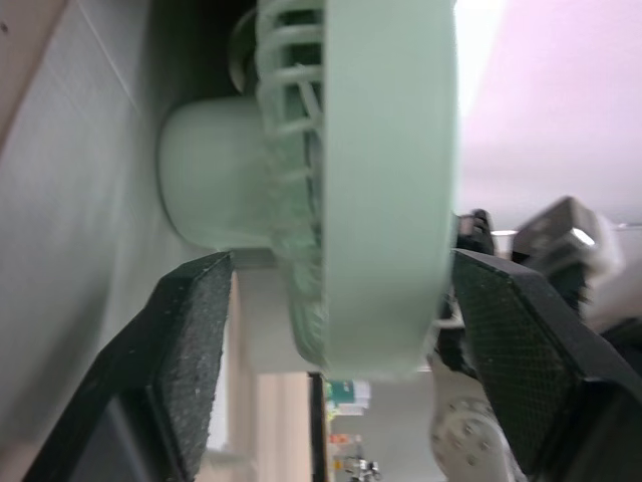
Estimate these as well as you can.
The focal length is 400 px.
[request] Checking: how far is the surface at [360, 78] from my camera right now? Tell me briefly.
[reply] The camera sees the surface at [360, 78] at a depth of 6.3 cm.
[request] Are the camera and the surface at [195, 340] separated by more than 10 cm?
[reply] nope
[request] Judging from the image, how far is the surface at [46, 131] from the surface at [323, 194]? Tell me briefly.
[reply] A string stretched from the surface at [46, 131] to the surface at [323, 194] would measure 5.6 cm.
